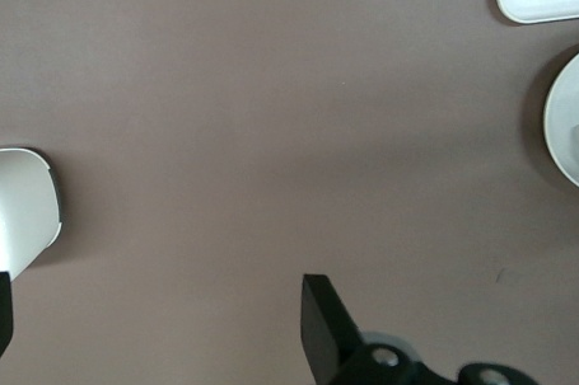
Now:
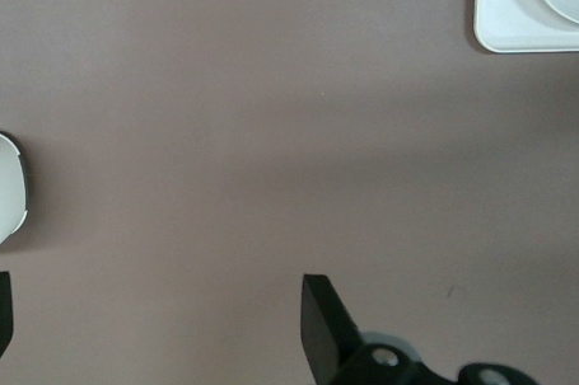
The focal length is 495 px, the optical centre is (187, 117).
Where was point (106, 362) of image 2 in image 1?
[150, 367]
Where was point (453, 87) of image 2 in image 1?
[481, 63]
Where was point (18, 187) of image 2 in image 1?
[50, 200]
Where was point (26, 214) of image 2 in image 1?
[60, 225]
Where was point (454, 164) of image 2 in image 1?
[490, 143]
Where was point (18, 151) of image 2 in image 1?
[48, 166]
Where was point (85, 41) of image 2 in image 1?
[103, 53]
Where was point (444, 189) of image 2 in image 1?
[482, 170]
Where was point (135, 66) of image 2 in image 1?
[153, 73]
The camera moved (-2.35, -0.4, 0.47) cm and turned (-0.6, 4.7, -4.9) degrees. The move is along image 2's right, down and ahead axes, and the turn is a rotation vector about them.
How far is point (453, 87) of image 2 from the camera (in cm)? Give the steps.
Same point in image 1: (481, 63)
Lens distortion: small
Corrected for the turn = (481, 63) rotated by (0.6, -4.7, 4.9) degrees = (432, 83)
Shift in x = 432 - 453 = -21 px
Pixels from centre = 432 - 187 = 245 px
Depth = (focal length · move right - pixels from centre · move ahead) / shift = (495 · (-2.35) - 245 · 0.47) / (-21) = (-1163.25 - 115.15) / (-21) = -1278.4 / (-21) = 60.9 cm
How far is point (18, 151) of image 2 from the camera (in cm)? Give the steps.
Same point in image 1: (48, 166)
Lens distortion: small
Corrected for the turn = (48, 166) rotated by (0.6, -4.7, 4.9) degrees = (0, 148)
Shift in x = 0 - 18 = -18 px
Pixels from centre = 0 - 187 = -187 px
Depth = (focal length · move right - pixels from centre · move ahead) / shift = (495 · (-2.35) - (-187) · 0.47) / (-18) = (-1163.25 - (-87.89)) / (-18) = -1075.36 / (-18) = 59.7 cm
